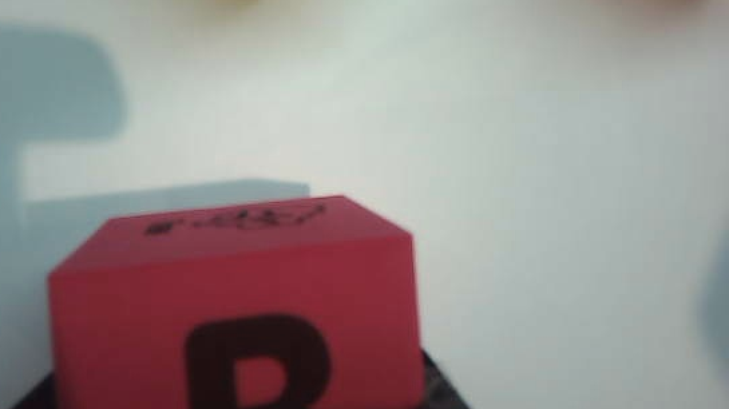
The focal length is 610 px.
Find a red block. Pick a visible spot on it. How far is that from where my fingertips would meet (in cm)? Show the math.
Where the fingertips would meet: pixel (252, 367), depth ≈ 9.5 cm
Red block: pixel (257, 322), depth ≈ 8.3 cm
Ahead = object depth − fingertip depth = 8.3 − 9.5 = -1.2 cm
Right of the fingertips ≈ 0.2 cm
Down from the fingertips ≈ -1.1 cm
Distance = √(ahead² + right² + down²) = √((-1.2)² + 0.2² + (-1.1)²) = 1.6 cm
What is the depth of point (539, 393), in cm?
16.2
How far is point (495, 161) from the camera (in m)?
0.163
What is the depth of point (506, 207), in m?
0.163
